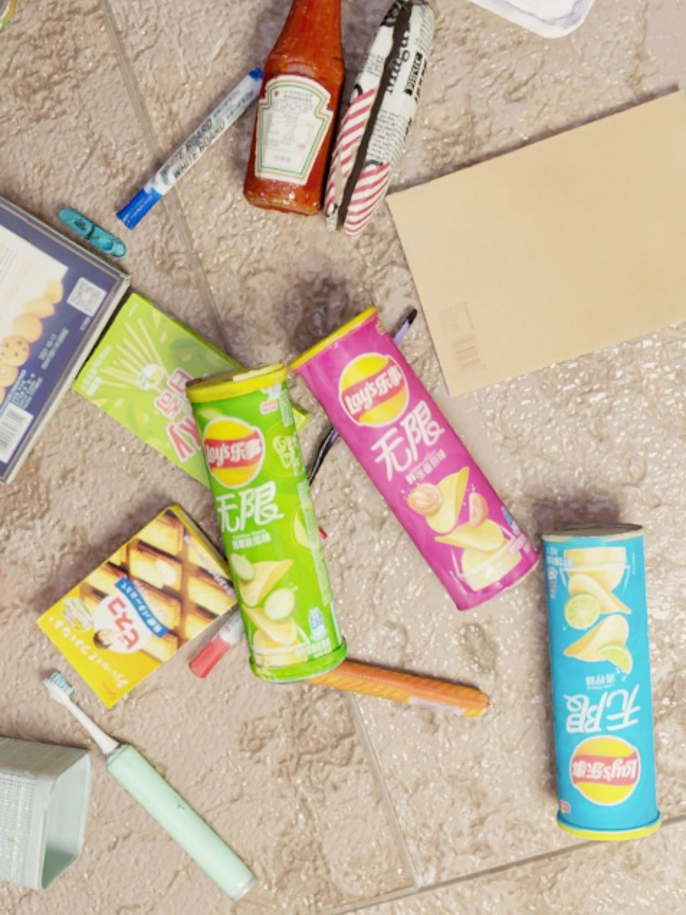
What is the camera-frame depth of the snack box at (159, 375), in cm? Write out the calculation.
Edge pixels: (73, 384), (207, 478)
Real size parallel to the image plane ≈ 12.0 cm
Size in pixels = √((207 - 73)² + (478 - 384)²) = 164 px
Focal length ≈ 1320 px
Distance from the camera = focal length · real size / size in pixels = 1320 · 12.0 / 164 = 96.6 cm
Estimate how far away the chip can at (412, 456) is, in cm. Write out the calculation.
Edge pixels: (329, 333), (503, 591)
Real size parallel to the image plane ≈ 21.5 cm
Size in pixels = √((503 - 329)² + (591 - 333)²) = 311 px
Distance from the camera = focal length · real size / size in pixels = 1320 · 21.5 / 311 = 91.3 cm
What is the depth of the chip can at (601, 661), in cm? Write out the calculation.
Edge pixels: (592, 527), (608, 839)
Real size parallel to the image plane ≈ 21.7 cm
Size in pixels = √((608 - 592)² + (839 - 527)²) = 312 px
Distance from the camera = focal length · real size / size in pixels = 1320 · 21.7 / 312 = 91.8 cm
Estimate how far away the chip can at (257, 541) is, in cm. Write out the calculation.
Edge pixels: (237, 374), (300, 680)
Real size parallel to the image plane ≈ 21.8 cm
Size in pixels = √((300 - 237)² + (680 - 374)²) = 312 px
Distance from the camera = focal length · real size / size in pixels = 1320 · 21.8 / 312 = 92.2 cm
